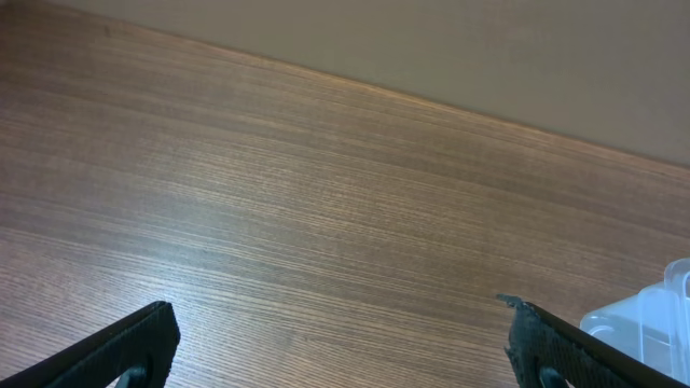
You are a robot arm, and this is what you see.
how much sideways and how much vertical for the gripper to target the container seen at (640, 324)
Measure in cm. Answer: 23.1 cm to the right, 13.8 cm down.
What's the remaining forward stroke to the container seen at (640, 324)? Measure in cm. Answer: 12.8 cm.
